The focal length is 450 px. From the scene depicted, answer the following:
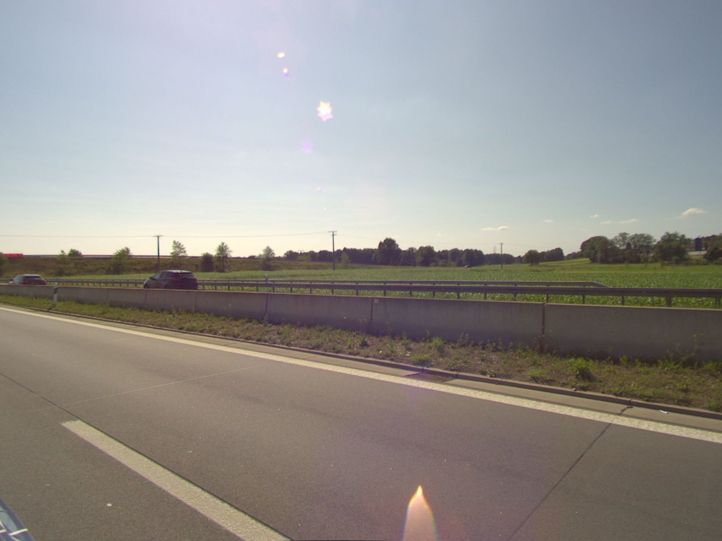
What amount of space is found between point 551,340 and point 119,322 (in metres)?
13.0

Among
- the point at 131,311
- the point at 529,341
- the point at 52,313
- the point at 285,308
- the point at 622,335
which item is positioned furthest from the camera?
the point at 52,313

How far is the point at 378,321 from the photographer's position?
9398mm

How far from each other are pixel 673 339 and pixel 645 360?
0.46 metres

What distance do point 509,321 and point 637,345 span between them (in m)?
1.84

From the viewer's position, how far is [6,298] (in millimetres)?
27689

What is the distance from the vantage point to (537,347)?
7202 millimetres

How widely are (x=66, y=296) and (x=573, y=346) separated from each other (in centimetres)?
2290

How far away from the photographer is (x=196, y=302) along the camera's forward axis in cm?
1398

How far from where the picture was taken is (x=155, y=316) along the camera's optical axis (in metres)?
14.4

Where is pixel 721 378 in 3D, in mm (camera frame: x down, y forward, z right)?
(1247, 5542, 4247)

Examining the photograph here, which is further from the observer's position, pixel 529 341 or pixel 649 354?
pixel 529 341

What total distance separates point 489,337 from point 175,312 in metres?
9.90

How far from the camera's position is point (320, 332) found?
9902 mm

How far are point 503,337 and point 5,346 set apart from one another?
10.3m

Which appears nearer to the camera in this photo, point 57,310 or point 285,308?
point 285,308

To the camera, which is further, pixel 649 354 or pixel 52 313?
pixel 52 313

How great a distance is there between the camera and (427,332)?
340 inches

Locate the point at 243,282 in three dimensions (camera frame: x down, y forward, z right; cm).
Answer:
(91, 3334, -883)

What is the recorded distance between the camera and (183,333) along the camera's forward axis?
11.6m

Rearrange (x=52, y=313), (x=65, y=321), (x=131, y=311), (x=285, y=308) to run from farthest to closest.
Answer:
(x=52, y=313), (x=131, y=311), (x=65, y=321), (x=285, y=308)

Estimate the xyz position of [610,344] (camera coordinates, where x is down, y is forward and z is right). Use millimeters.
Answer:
(1040, 6737, 3619)

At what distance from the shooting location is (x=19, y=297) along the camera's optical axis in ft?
88.2
